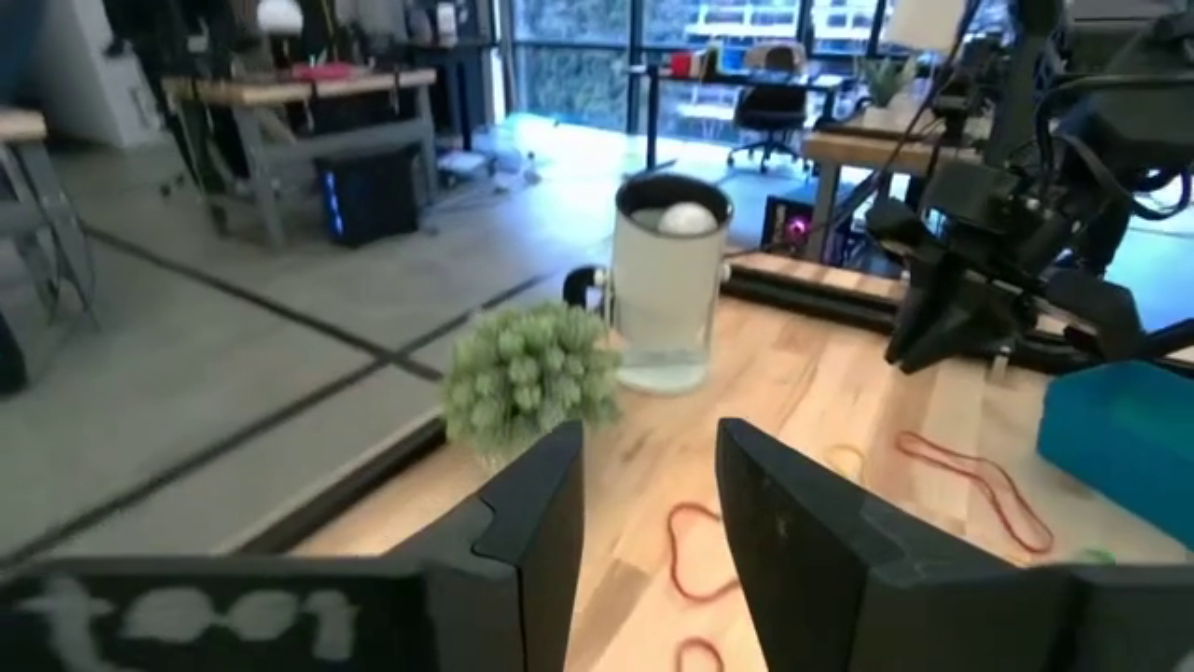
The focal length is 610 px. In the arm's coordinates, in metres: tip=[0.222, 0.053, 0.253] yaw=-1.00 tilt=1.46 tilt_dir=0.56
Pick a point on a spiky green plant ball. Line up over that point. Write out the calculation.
Spiky green plant ball: pixel (528, 381)
Where the gripper would land: below the image
Error right in the image ~ -0.052 m
Error up in the image ~ 0.274 m
Image right, in the arm's axes = (cos(yaw), sin(yaw)) = (cos(-1.00), sin(-1.00)) = (0.540, -0.841)
Image up, in the arm's axes = (-sin(yaw), cos(yaw)) = (0.841, 0.540)
Move = error right * image right + error up * image up = -0.052 * (0.540, -0.841) + 0.274 * (0.841, 0.540) = (0.202, 0.192) m
Target = tip + move = (0.222, 0.053) + (0.202, 0.192) = (0.424, 0.245) m
Distance to move = sqrt(0.202**2 + 0.192**2) = 0.279 m
Already lined up (within 0.02 m)? 0.279 >= 0.02, so no
